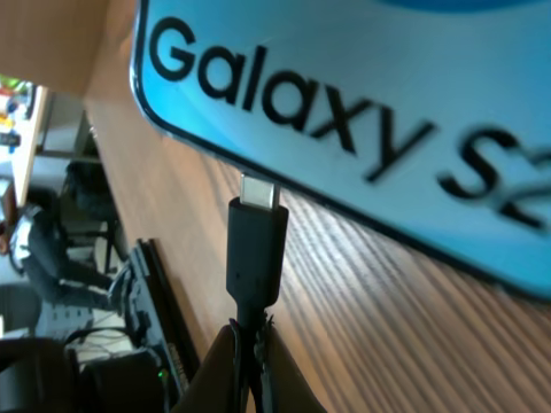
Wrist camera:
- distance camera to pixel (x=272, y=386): 6.3 centimeters
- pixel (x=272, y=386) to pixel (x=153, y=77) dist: 5.4 centimeters
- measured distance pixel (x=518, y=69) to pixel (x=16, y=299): 305.5 centimeters
